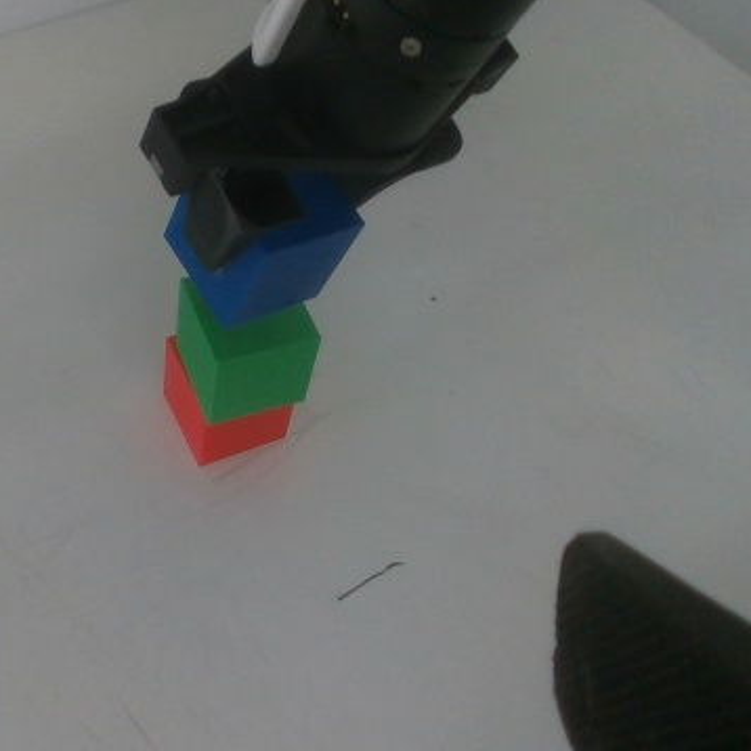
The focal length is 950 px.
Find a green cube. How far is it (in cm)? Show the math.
Location: (250, 361)
Edge pixels: (178, 346), (309, 375)
Apparent size = √((309 − 178)² + (375 − 346)²) = 134 px
Real size ≈ 6.4 cm
Distance from the camera = focal length × real size / apparent size = 950 × 6.4 / 134 = 45.4 cm
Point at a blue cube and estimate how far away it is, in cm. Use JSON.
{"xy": [277, 275], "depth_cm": 36.0}
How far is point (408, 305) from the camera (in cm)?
58.6
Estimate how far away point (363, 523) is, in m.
0.488
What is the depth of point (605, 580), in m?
0.105
